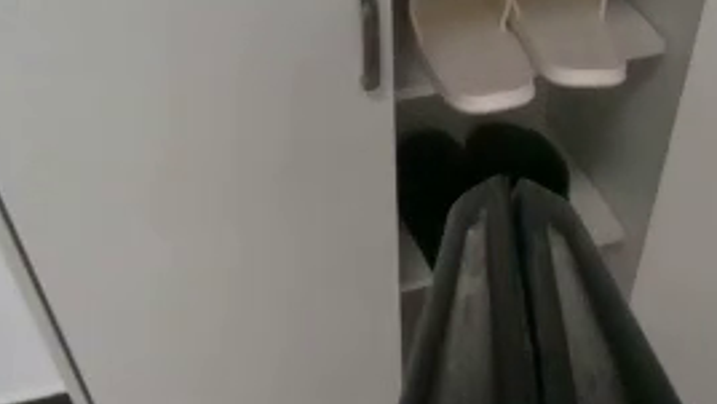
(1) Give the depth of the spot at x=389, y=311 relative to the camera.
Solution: 30.4 in
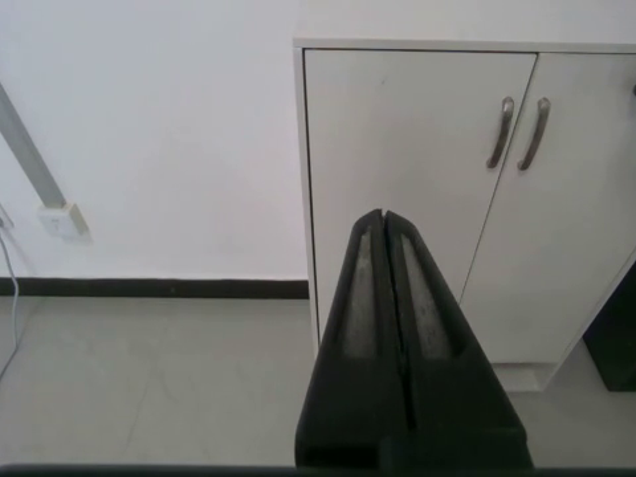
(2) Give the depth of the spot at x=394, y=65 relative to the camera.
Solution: 19.7 in
